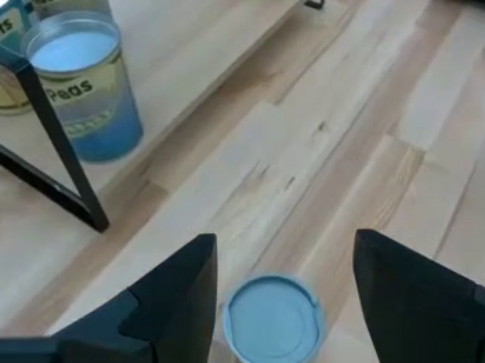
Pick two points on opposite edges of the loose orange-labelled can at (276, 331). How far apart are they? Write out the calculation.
True span ≈ 6.1 cm
Edges: (230, 347), (322, 317)
Span in the image = sqrt((322 - 230)^2 + (347 - 317)^2) = 97 px
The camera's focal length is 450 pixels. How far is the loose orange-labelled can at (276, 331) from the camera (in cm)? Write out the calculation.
Distance = focal length * true span / span in the image = 450 * 6.1 / 97 = 28.3 cm
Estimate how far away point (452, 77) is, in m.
0.509
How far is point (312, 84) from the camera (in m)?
0.499
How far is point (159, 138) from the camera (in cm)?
39.4
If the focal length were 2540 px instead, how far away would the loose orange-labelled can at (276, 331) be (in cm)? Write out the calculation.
Distance = focal length * true span / span in the image = 2540 * 6.1 / 97 = 159.7 cm
